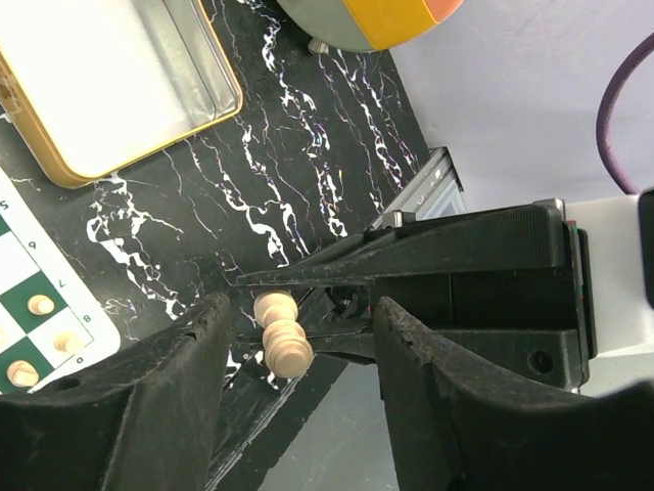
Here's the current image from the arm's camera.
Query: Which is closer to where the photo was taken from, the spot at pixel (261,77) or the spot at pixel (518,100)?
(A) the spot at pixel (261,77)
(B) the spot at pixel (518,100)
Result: A
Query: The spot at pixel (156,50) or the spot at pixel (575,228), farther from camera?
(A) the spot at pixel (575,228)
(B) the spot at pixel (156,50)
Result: B
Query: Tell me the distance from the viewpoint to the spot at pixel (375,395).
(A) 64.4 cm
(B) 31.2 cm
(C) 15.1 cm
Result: A
